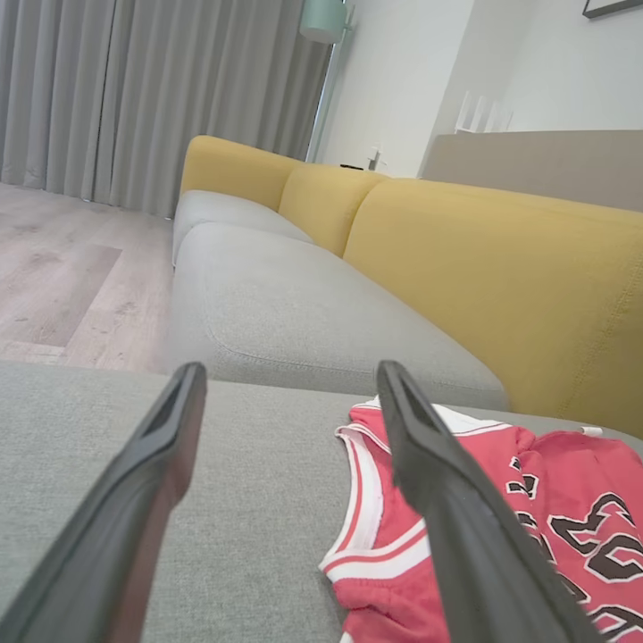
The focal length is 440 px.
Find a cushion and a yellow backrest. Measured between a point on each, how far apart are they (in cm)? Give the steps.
Cushion: at (286, 322), depth ≈ 70.0 cm
Yellow backrest: at (580, 291), depth ≈ 72.7 cm
Gap across the image ≈ 49.8 cm
Depth gap = 72.7 − 70.0 = 2.7 cm
Distance = √(gap across the image² + depth gap²) = √(49.8² + 2.7²) = 49.9 cm
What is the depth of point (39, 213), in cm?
249.4
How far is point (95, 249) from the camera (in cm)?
210.0
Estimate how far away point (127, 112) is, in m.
3.133
